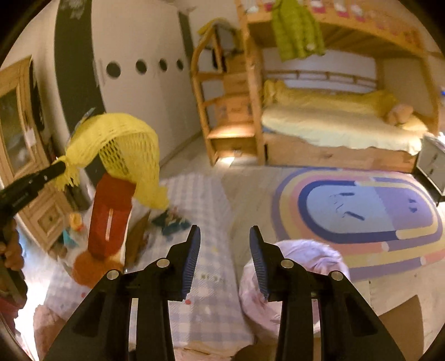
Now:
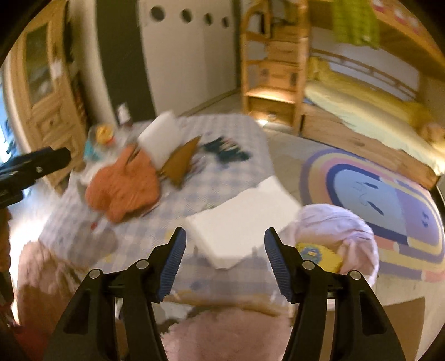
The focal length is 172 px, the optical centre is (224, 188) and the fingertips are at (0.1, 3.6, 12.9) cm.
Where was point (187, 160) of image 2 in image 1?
[140, 237]
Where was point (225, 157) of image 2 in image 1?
[168, 230]
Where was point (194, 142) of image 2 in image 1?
[145, 220]
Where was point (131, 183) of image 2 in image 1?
[100, 265]
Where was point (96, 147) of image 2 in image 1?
[71, 233]
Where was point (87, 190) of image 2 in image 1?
[72, 271]
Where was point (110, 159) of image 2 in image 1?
[83, 244]
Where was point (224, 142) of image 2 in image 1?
[168, 214]
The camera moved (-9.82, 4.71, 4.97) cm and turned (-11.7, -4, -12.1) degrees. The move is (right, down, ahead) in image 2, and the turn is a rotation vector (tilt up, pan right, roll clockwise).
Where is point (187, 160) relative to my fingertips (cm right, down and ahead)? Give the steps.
Match in image 1: (140, 237)
Lens distortion: too large to triangulate
Depth by eye ~ 26.4 cm
Right of the camera ~ -6.0 cm
Down from the camera ~ -4.6 cm
From the fingertips = (right, down, depth) - fingertips = (-6.0, -4.6, 26.4) - (0.1, 3.6, 12.9) = (-6.1, -8.2, 13.5) cm
Between the fingers? no
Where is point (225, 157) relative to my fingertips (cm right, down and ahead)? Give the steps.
Match in image 1: (168, 230)
Lens distortion: too large to triangulate
Depth by eye ~ 29.4 cm
Right of the camera ~ 0.0 cm
Down from the camera ~ -5.5 cm
From the fingertips = (right, down, depth) - fingertips = (0.0, -5.5, 29.4) - (0.1, 3.6, 12.9) = (-0.1, -9.1, 16.5) cm
Between the fingers? no
